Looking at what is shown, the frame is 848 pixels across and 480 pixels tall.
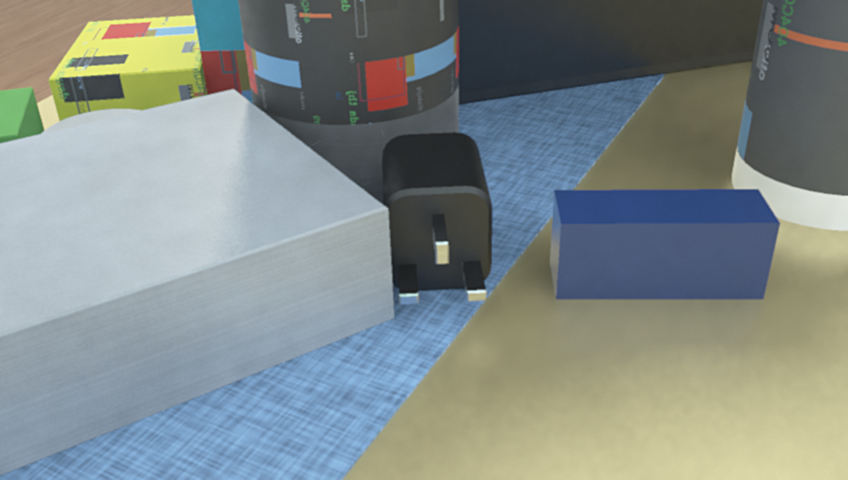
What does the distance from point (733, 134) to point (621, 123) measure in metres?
0.05

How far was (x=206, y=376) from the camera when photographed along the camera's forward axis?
25.1cm

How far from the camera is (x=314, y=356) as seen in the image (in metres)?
0.27

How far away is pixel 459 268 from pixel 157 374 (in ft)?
0.35

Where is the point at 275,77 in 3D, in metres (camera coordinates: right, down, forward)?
(-0.057, -0.062, 0.324)

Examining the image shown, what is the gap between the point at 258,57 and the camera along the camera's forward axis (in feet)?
1.07

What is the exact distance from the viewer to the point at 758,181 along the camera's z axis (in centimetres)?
33.9

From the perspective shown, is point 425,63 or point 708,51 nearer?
point 425,63

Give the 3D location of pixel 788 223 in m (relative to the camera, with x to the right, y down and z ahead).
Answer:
(0.143, -0.006, 0.332)

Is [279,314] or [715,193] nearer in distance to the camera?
[279,314]

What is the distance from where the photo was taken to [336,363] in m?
0.27

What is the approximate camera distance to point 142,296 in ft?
0.75

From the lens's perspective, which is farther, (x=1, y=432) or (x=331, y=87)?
(x=331, y=87)

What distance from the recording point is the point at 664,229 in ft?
0.91

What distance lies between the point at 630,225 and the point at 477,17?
0.542 ft

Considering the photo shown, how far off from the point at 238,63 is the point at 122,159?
140 mm

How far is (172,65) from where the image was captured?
41.9 centimetres

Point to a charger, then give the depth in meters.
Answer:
[437,203], 0.278 meters
